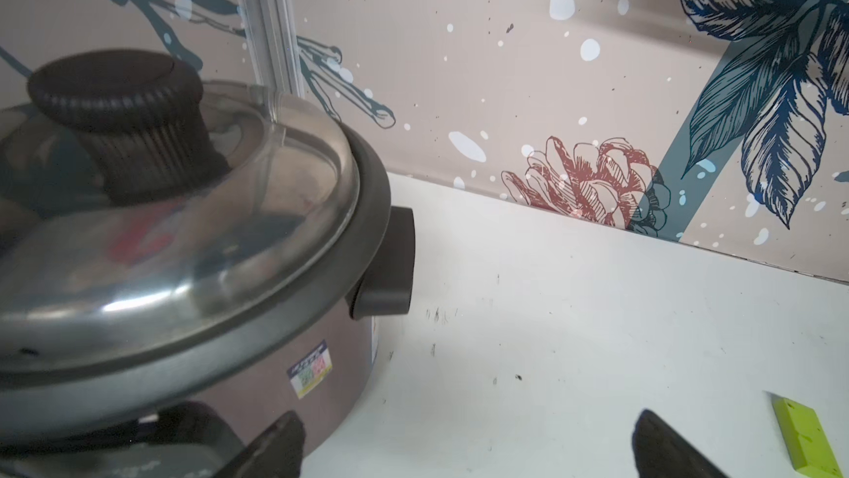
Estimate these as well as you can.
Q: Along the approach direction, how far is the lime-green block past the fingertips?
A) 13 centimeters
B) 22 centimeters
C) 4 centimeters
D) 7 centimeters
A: A
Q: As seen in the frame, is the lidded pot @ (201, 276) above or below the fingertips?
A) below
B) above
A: B
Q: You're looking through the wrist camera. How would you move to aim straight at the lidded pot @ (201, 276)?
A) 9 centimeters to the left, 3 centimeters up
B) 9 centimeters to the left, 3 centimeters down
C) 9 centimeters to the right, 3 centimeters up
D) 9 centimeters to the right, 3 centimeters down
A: A
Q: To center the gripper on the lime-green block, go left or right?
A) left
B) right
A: B
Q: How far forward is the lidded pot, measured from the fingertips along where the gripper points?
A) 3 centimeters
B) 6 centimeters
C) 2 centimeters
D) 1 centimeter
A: A
